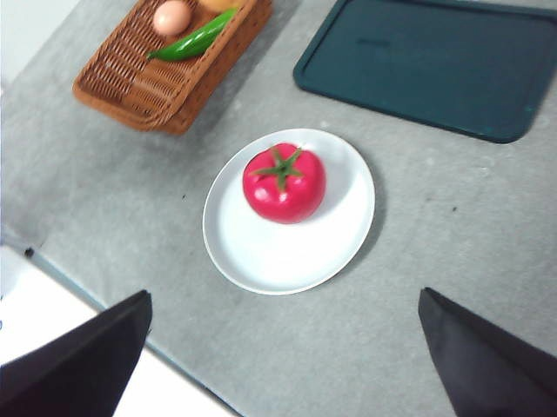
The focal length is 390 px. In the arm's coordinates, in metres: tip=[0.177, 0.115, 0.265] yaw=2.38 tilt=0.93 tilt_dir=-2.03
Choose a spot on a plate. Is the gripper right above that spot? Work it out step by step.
Plate: at (270, 258)
Spot straight below the gripper: (393, 377)
Gap right in the picture ≈ -0.106 m
Gap up in the picture ≈ 0.113 m
Picture right, in the arm's axes = (cos(yaw), sin(yaw)) = (cos(2.38), sin(2.38)) = (-0.724, 0.690)
Picture up, in the arm's axes = (-sin(yaw), cos(yaw)) = (-0.690, -0.724)
Move = gap right · picture right + gap up · picture up = -0.106 · (-0.724, 0.690) + 0.113 · (-0.690, -0.724) = (-0.001, -0.155) m
Goal = tip + move = (0.177, 0.115) + (-0.001, -0.155) = (0.176, -0.040) m
Distance to move = √((-0.001)² + (-0.155)²) = 0.155 m
Lined up (within 0.02 m)? 0.155 ≥ 0.02, so no
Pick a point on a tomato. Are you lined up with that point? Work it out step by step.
Tomato: at (283, 180)
Spot straight below the gripper: (393, 377)
Gap right in the picture ≈ -0.068 m
Gap up in the picture ≈ 0.161 m
Picture right, in the arm's axes = (cos(yaw), sin(yaw)) = (cos(2.38), sin(2.38)) = (-0.724, 0.690)
Picture up, in the arm's axes = (-sin(yaw), cos(yaw)) = (-0.690, -0.724)
Move = gap right · picture right + gap up · picture up = -0.068 · (-0.724, 0.690) + 0.161 · (-0.690, -0.724) = (-0.062, -0.163) m
Goal = tip + move = (0.177, 0.115) + (-0.062, -0.163) = (0.115, -0.048) m
Distance to move = √((-0.062)² + (-0.163)²) = 0.174 m
Lined up (within 0.02 m)? 0.174 ≥ 0.02, so no
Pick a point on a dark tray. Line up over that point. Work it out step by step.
Dark tray: at (465, 67)
Spot straight below the gripper: (393, 377)
Gap right in the picture ≈ 0.112 m
Gap up in the picture ≈ 0.297 m
Picture right, in the arm's axes = (cos(yaw), sin(yaw)) = (cos(2.38), sin(2.38)) = (-0.724, 0.690)
Picture up, in the arm's axes = (-sin(yaw), cos(yaw)) = (-0.690, -0.724)
Move = gap right · picture right + gap up · picture up = 0.112 · (-0.724, 0.690) + 0.297 · (-0.690, -0.724) = (-0.286, -0.138) m
Goal = tip + move = (0.177, 0.115) + (-0.286, -0.138) = (-0.109, -0.023) m
Distance to move = √((-0.286)² + (-0.138)²) = 0.318 m
Already lined up (within 0.02 m)? 0.318 ≥ 0.02, so no
